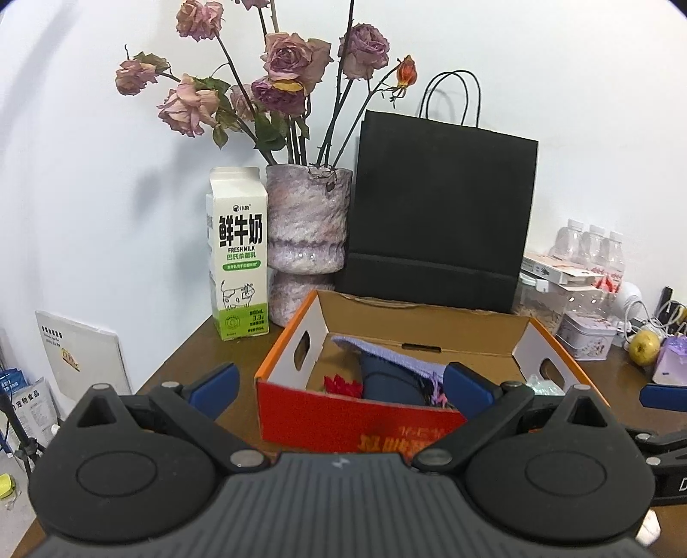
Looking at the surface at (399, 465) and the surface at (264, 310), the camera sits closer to the surface at (399, 465).
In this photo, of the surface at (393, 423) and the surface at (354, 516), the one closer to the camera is the surface at (354, 516).
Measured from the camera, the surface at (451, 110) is 0.459 m away.
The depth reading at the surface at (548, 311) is 0.435 m.
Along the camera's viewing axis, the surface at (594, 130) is 0.426 m out.
